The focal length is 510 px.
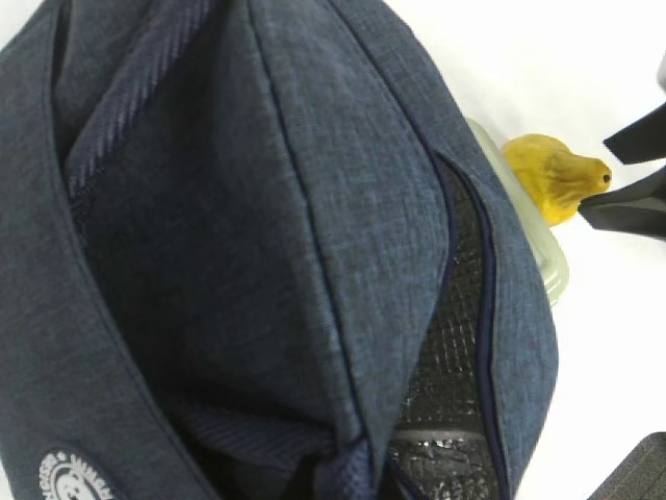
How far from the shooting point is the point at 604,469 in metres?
0.36

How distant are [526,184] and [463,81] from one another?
0.379 feet

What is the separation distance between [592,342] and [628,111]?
0.20 m

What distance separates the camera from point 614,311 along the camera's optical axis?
0.39 meters

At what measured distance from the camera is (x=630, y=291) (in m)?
0.40

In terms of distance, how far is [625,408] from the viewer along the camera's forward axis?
0.38m

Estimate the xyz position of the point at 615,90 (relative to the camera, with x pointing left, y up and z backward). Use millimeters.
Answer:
(-241, 122, -440)

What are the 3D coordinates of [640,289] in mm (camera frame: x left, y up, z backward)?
(-242, -44, -406)

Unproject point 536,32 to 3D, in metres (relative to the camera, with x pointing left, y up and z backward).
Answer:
(-0.165, 0.163, -0.420)

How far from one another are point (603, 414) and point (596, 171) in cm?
18.4

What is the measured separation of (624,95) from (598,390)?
249mm

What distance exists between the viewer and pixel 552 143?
31.8cm

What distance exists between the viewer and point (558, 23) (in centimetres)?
43.1

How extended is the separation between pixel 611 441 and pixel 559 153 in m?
0.21

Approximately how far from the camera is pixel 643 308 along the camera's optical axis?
40.5 cm

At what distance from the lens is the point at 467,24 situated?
39.6 centimetres

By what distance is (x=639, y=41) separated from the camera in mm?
464

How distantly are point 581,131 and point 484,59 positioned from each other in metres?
0.10
